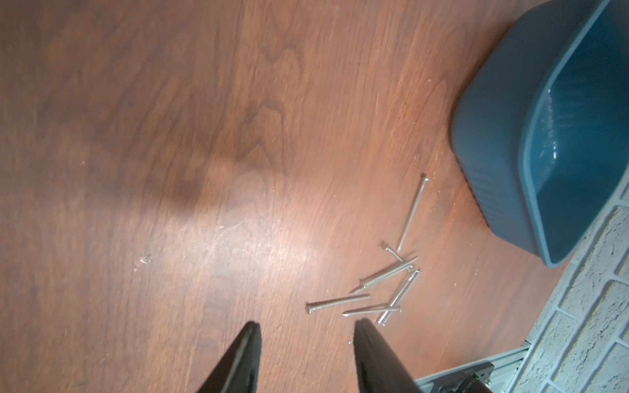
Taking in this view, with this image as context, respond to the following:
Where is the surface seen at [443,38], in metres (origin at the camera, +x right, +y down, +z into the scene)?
(0.105, -0.119, 0.175)

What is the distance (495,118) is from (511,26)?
0.306ft

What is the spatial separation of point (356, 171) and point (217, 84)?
4.41 inches

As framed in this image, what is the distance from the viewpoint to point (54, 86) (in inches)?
3.73

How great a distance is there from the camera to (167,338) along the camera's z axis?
15.1 cm

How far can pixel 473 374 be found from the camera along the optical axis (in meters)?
0.419

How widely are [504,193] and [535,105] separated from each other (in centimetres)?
8.0

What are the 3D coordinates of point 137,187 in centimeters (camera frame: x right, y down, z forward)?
(-9.3, -0.5, 11.8)

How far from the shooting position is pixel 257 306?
0.175 meters

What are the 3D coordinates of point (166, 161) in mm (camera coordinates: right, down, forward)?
(-79, -19, 120)

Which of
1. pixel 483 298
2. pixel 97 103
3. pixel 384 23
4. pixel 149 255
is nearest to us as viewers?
pixel 97 103

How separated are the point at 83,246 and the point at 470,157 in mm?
282

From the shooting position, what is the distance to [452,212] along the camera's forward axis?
251 mm

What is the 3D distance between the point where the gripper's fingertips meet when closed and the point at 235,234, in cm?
8.0

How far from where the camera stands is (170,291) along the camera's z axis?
0.467 feet

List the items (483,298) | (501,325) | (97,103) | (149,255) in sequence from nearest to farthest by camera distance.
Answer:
(97,103), (149,255), (483,298), (501,325)

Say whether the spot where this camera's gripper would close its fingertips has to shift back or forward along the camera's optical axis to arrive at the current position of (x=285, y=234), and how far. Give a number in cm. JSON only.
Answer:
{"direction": "forward", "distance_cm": 7.1}

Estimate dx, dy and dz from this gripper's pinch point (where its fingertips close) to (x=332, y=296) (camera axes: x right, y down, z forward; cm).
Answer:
(1.9, 3.7, 11.3)

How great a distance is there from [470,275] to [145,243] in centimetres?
38.6

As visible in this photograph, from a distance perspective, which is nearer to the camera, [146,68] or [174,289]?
[146,68]

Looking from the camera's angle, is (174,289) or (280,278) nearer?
(174,289)

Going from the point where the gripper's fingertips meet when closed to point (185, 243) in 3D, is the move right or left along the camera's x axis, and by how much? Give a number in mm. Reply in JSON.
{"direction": "left", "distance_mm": 78}

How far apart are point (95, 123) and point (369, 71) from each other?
6.36 inches

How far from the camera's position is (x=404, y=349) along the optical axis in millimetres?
300

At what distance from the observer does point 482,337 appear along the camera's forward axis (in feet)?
1.364

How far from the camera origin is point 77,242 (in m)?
0.114
